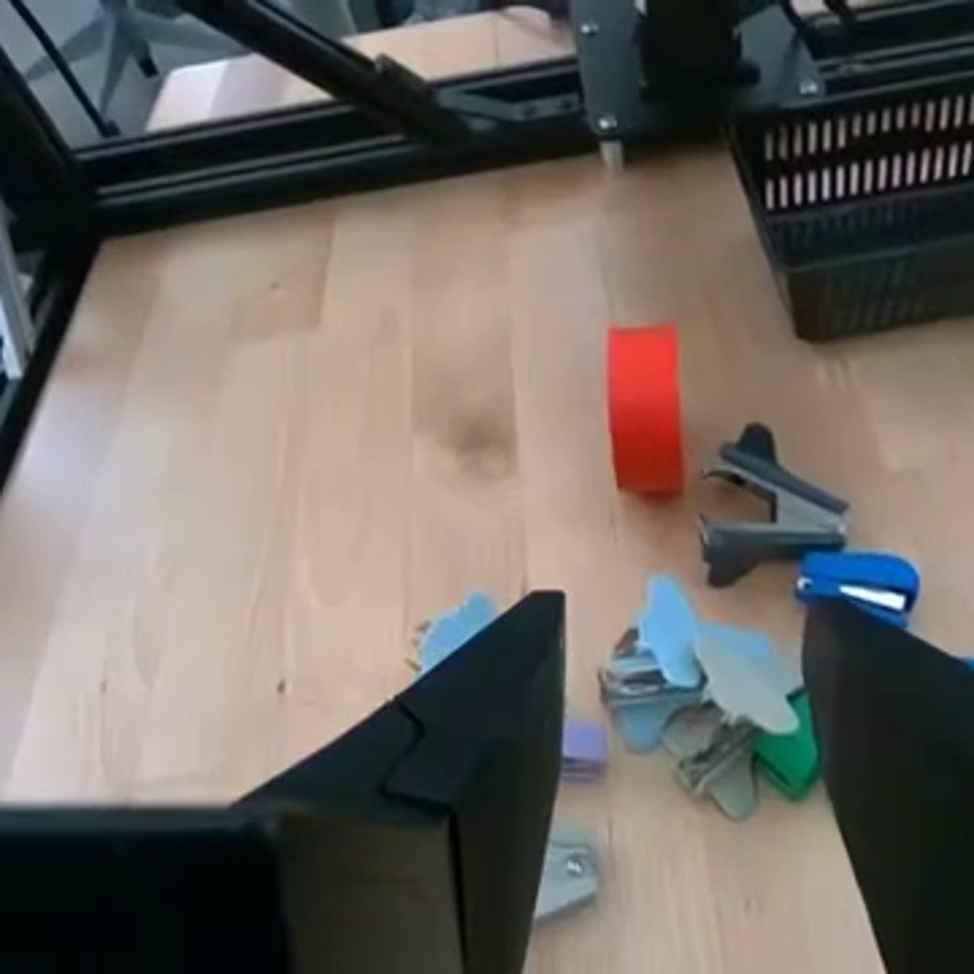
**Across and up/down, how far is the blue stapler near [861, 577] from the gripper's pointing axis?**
You'd move 71 mm right and 75 mm down.

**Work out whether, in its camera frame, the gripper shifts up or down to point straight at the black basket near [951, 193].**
Should be up.

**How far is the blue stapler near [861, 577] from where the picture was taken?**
It's about 291 mm away.

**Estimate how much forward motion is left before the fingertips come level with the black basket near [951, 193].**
Estimated 354 mm.

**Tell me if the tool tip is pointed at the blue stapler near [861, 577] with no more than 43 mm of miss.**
No.

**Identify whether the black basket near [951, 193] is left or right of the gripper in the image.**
Confirmed: right.

